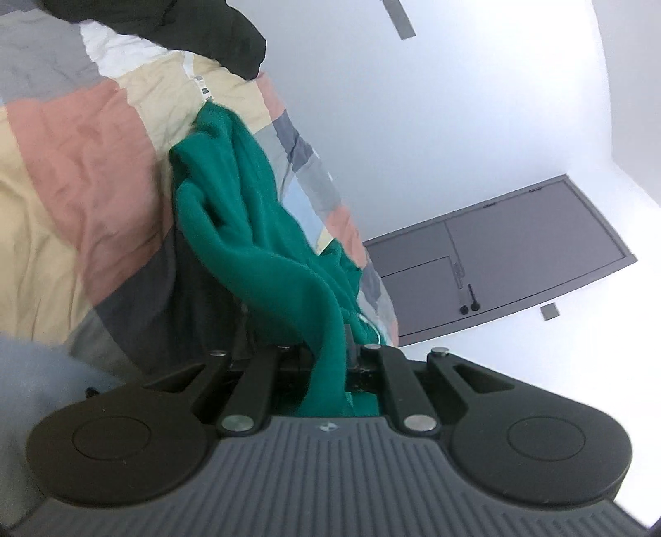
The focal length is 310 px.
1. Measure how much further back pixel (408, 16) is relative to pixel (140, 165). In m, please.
0.95 metres
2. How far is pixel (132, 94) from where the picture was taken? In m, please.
0.31 metres
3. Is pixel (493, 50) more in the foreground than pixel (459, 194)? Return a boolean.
True
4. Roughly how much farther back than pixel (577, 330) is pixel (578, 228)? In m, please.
0.33 metres
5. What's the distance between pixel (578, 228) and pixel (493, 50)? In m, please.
1.28 metres
